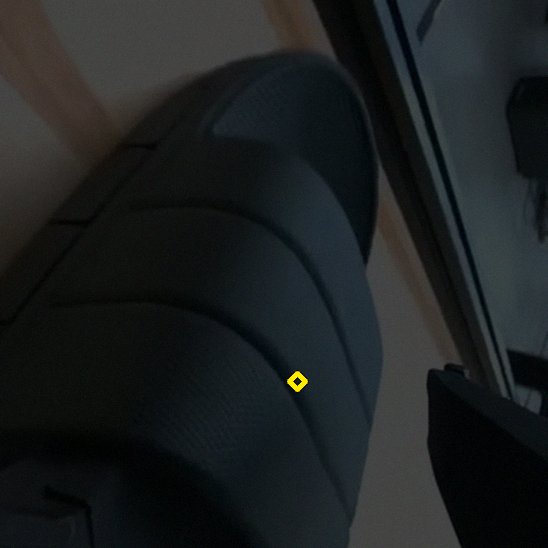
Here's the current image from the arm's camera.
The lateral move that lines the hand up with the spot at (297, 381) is 0.5 cm to the left.
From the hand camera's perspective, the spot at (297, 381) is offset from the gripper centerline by 0.8 cm up.
